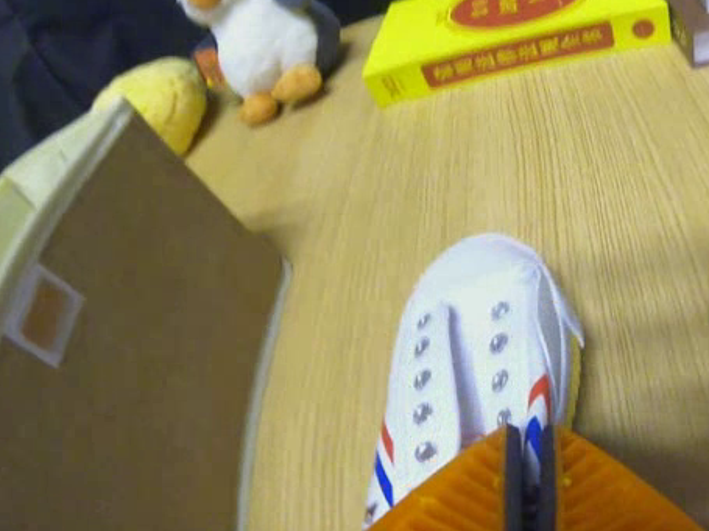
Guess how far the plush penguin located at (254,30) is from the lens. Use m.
around 0.466m
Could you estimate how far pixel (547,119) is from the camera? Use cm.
around 32.7cm
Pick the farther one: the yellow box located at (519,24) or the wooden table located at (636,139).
the yellow box
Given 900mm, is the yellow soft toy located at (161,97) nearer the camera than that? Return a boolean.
true
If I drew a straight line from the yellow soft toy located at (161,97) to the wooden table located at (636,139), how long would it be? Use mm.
around 489mm
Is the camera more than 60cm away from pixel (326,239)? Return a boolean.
false
